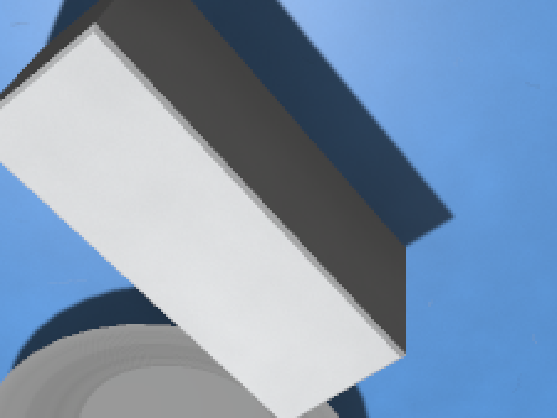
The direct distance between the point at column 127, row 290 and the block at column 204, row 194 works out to 117 millimetres.
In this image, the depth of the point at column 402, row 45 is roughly 309 millimetres.
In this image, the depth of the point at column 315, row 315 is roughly 285 millimetres.
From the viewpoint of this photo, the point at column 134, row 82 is 254 millimetres away.
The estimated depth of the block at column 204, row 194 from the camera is 268 millimetres.
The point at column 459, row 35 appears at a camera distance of 305 millimetres.
